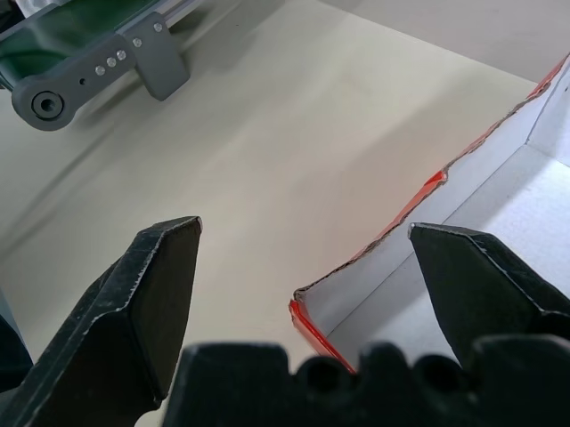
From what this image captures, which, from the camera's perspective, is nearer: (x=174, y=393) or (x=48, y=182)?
(x=174, y=393)

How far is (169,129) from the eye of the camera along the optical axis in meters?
0.29

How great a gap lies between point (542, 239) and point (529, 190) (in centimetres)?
3.2

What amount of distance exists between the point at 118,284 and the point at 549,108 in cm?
27.0

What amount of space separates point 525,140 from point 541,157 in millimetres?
13

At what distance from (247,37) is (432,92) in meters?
0.18

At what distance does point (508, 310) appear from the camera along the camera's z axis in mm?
66

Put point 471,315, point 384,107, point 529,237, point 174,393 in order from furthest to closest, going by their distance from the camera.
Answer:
point 384,107 > point 529,237 > point 471,315 > point 174,393

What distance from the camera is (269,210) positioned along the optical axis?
0.22m

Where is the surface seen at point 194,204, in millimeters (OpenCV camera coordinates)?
(-58, -6, 239)

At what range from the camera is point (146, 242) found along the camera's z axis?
0.07 metres

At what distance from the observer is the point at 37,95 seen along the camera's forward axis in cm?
22.8

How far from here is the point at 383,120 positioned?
248 mm

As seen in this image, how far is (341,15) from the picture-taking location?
331 mm

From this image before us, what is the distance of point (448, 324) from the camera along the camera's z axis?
0.09 meters

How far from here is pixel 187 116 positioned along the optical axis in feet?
0.96

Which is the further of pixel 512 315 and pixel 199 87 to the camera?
pixel 199 87

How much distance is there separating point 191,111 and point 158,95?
36mm

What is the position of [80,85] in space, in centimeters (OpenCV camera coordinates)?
(-14.3, -9.1, 24.9)

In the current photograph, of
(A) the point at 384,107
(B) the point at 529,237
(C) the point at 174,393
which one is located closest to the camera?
(C) the point at 174,393

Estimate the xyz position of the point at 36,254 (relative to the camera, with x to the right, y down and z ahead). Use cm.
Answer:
(-16.9, 2.9, 24.1)

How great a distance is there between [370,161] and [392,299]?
3.65 inches
